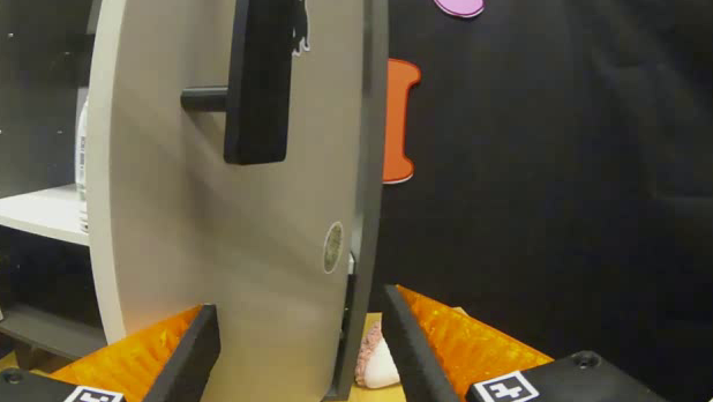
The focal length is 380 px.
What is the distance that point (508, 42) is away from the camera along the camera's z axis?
85.3 centimetres

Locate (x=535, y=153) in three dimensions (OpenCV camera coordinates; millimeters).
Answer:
(499, -127, 921)

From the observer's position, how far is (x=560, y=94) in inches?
35.58

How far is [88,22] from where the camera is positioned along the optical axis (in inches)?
19.52

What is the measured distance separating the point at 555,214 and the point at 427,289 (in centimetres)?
44.1

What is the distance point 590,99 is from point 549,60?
0.571ft

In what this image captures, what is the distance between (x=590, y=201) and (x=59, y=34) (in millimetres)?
1332

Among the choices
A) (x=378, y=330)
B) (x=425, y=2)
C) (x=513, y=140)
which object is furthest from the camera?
(x=513, y=140)

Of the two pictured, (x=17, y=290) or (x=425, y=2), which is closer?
(x=17, y=290)

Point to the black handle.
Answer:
(262, 8)

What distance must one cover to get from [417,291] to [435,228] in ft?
0.641

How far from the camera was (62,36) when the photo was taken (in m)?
0.428

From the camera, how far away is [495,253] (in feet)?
3.134

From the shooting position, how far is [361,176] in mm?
353

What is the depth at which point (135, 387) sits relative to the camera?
79 millimetres

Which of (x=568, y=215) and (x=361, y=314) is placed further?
(x=568, y=215)

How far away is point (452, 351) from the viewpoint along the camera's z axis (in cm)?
10.7

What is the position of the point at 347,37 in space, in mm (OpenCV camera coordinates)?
(-3, -158, 288)
